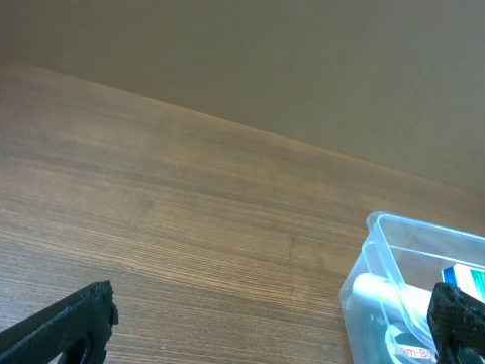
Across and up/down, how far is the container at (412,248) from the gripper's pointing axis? 5.3 in to the right, 4.8 in down
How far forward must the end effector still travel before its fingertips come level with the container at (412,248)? 7.3 in
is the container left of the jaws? no
